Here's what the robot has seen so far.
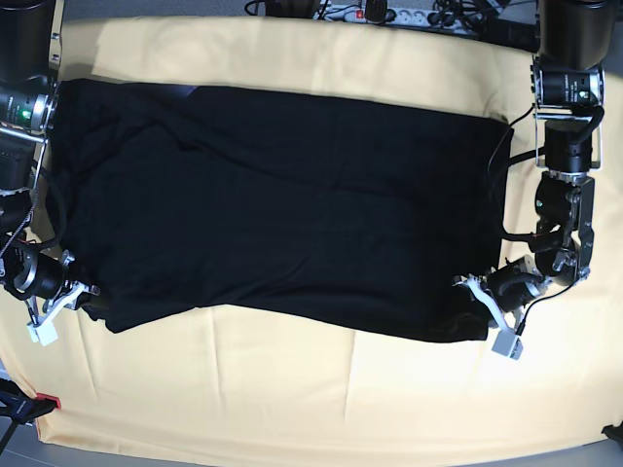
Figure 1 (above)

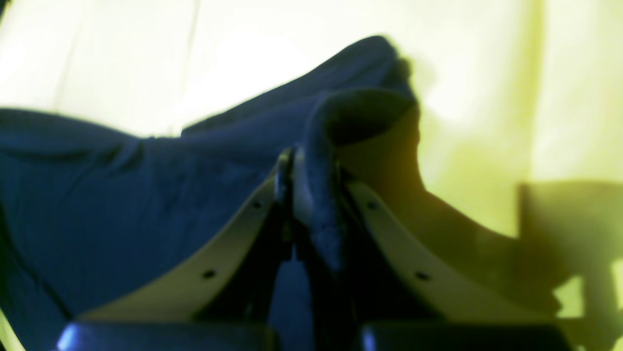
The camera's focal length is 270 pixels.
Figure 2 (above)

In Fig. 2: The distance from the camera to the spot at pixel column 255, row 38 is 203 mm.
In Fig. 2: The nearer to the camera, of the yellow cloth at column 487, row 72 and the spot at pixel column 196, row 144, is the yellow cloth at column 487, row 72.
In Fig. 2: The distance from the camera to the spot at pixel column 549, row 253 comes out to 115 mm.
